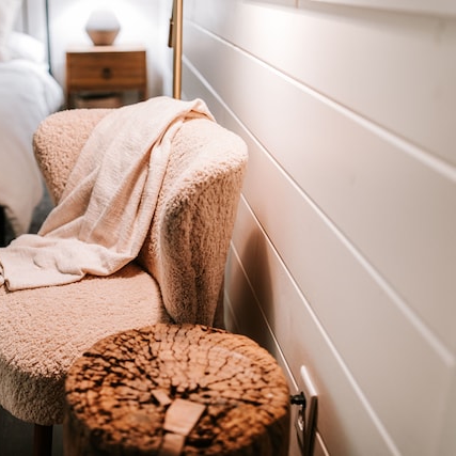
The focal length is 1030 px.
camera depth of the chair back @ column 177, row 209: 91 inches
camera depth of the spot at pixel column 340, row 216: 81 inches
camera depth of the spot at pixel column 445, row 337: 68 inches
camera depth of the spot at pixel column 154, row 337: 88 inches
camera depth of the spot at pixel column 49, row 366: 93 inches
